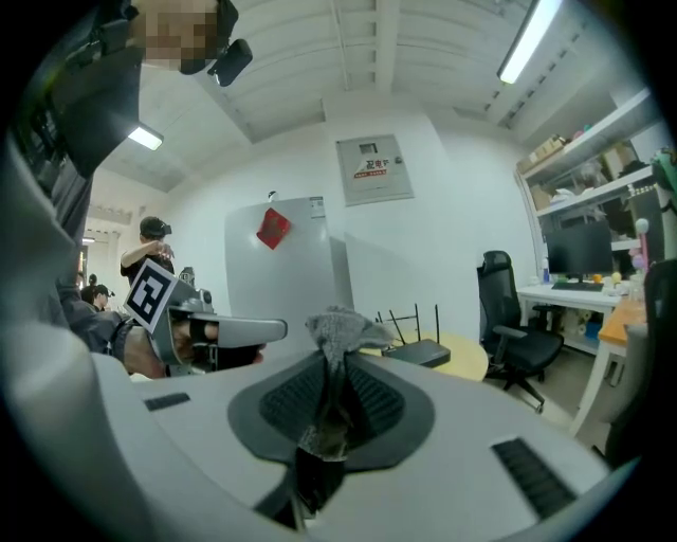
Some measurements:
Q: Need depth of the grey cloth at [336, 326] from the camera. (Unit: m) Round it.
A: Approximately 0.10 m
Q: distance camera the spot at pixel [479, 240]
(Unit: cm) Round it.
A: Approximately 112 cm
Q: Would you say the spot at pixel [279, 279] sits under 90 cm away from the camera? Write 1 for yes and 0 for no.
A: 1
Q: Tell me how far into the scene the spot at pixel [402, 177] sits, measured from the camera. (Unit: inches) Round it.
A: Approximately 40 in
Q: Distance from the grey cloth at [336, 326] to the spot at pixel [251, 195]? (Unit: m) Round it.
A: Approximately 1.78 m
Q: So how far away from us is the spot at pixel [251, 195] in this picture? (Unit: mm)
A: Approximately 1433 mm
